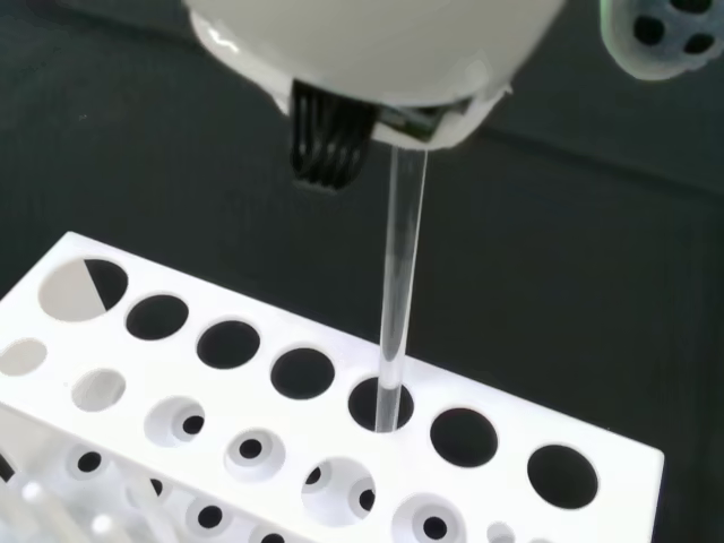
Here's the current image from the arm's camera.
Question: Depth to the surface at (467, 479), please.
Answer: 0.213 m

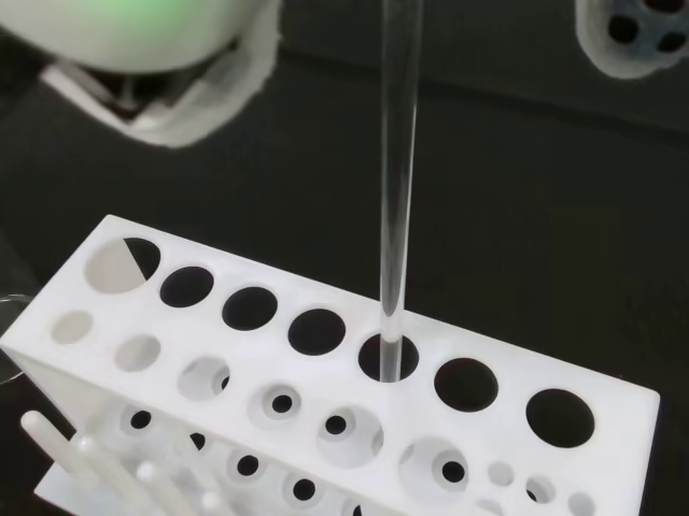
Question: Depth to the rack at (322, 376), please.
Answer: 0.233 m

